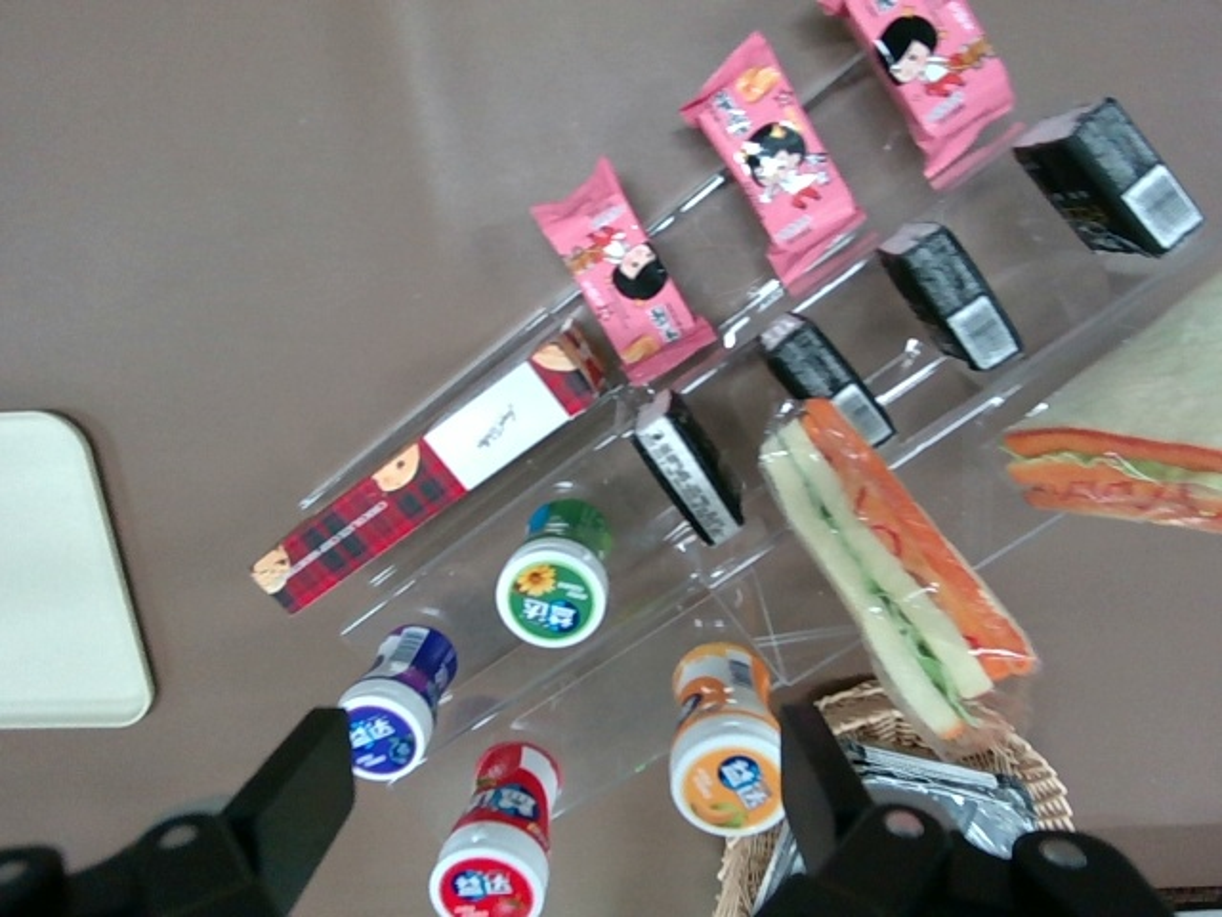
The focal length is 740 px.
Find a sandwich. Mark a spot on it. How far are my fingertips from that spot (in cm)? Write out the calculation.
Where the fingertips would meet: pixel (573, 712), depth ~ 15.5 cm
Sandwich: pixel (940, 635), depth ~ 29.0 cm
Ahead = object depth - fingertip depth = 29.0 - 15.5 = 13.5 cm
Right of the fingertips ~ 13.7 cm
Down from the fingertips ~ 1.6 cm
Total distance = sqrt(ahead**2 + right**2 + down**2) = sqrt(13.5**2 + 13.7**2 + 1.6**2) = 19.3 cm
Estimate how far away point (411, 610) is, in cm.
53.6
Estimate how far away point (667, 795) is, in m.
0.604
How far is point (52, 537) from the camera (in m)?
0.568
